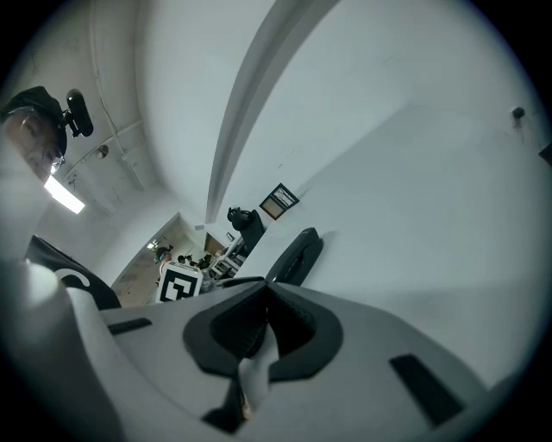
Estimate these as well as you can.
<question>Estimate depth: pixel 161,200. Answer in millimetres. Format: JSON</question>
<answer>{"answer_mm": 2253}</answer>
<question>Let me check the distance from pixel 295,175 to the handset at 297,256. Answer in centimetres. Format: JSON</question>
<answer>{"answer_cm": 80.2}</answer>
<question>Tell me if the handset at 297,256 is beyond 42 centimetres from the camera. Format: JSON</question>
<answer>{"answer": false}</answer>
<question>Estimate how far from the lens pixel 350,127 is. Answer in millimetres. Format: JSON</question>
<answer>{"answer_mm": 522}</answer>
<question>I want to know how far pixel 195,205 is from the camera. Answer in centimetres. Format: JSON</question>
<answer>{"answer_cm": 205.2}</answer>
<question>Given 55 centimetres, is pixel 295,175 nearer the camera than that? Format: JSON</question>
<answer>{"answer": false}</answer>
